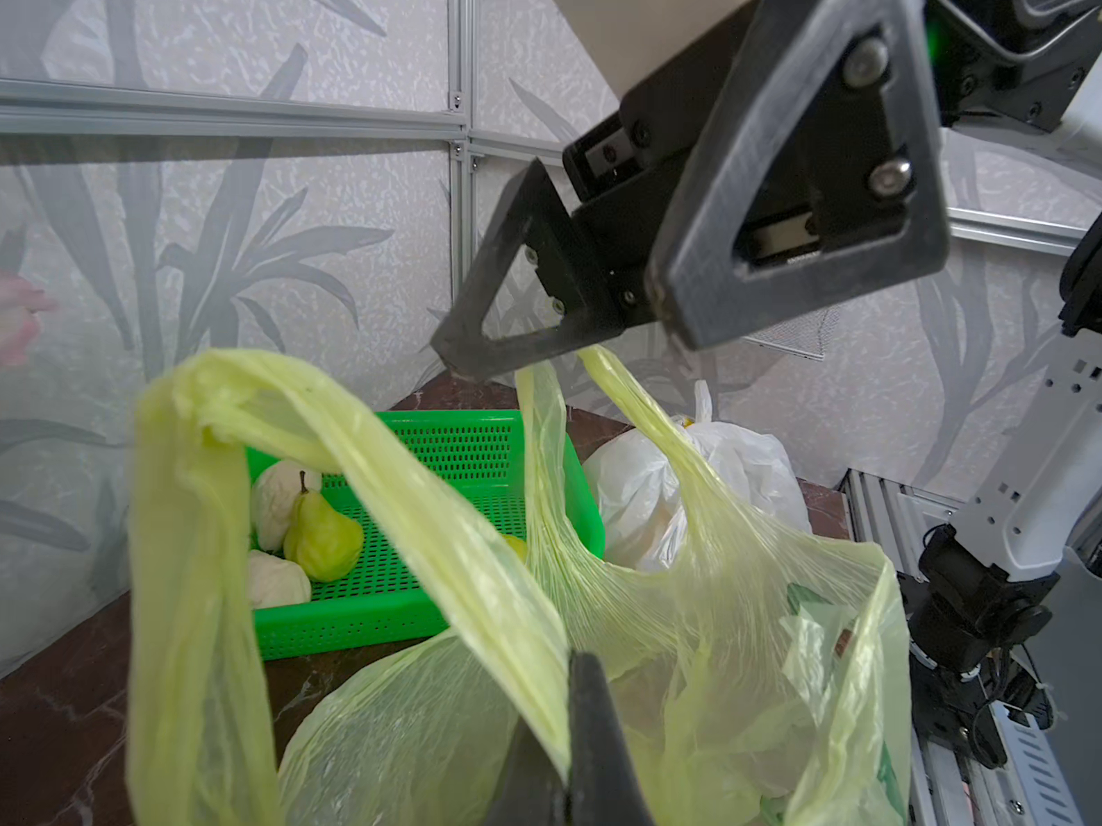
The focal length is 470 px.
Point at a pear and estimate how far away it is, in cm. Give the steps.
Position in the image: (325, 539)
Opposite edges: (291, 513), (352, 568)
Apparent span = sqrt((352 - 291)^2 + (568 - 513)^2) = 82 px
Actual span: about 7.7 cm
Distance from the camera = focal length * actual span / apparent span = 470 * 7.7 / 82 = 44.1 cm
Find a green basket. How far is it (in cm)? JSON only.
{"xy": [371, 609], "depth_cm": 36.1}
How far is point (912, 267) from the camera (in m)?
0.101
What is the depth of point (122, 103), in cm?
35.5
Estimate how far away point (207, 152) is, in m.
0.453
